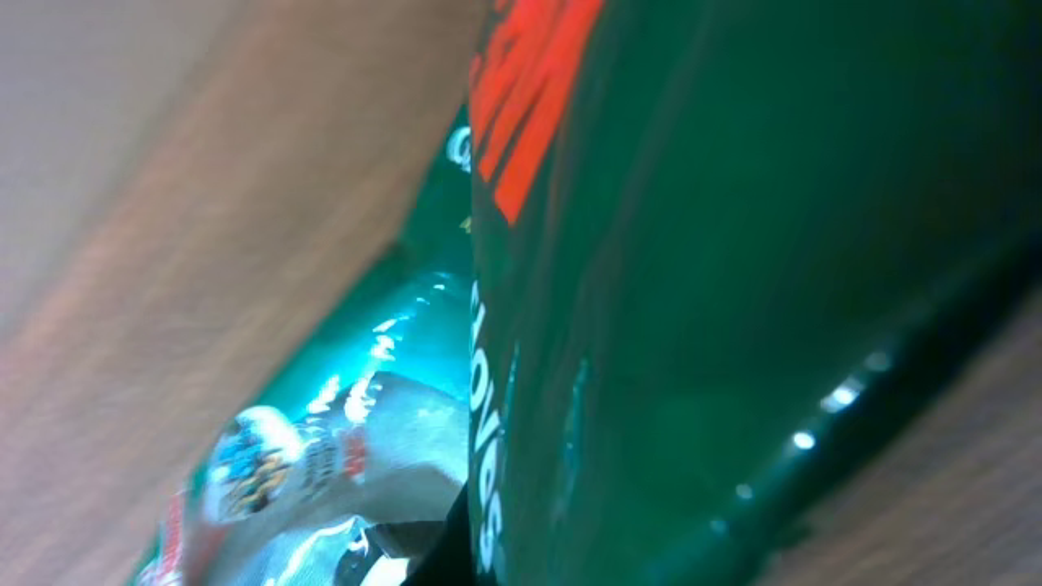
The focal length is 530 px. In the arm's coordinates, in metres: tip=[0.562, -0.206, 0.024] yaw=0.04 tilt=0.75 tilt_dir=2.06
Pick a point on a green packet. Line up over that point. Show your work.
Green packet: pixel (313, 503)
Where the gripper would land: (573, 468)
Error right in the picture ≈ -0.058 m
Error up in the picture ≈ -0.009 m
Picture right, in the arm's axes = (cos(yaw), sin(yaw)) = (cos(0.04), sin(0.04)) = (0.999, 0.040)
Picture up, in the arm's axes = (-sin(yaw), cos(yaw)) = (-0.040, 0.999)
Move = error right * picture right + error up * picture up = -0.058 * (0.999, 0.040) + (-0.009) * (-0.040, 0.999) = (-0.058, -0.011) m
Goal = tip + move = (0.562, -0.206) + (-0.058, -0.011) = (0.504, -0.217) m
Length of the move = sqrt((-0.058)^2 + (-0.011)^2) = 0.059 m
Lined up to begin with (within 0.02 m)? 0.059 >= 0.02, so no
